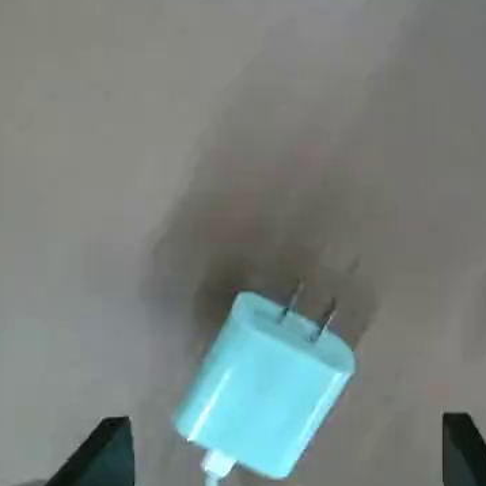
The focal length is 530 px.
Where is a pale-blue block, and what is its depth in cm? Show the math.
Location: (269, 384)
Endpoints: (231, 456), (303, 318)
Size in the image = sqrt((303 - 231)**2 + (456 - 318)**2) = 156 px
True size ~ 4.8 cm
Distance from the camera = focal length * true size / size in the image = 530 * 4.8 / 156 = 16.3 cm
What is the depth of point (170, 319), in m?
0.180
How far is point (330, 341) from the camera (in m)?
0.170
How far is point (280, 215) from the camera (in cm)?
17.2
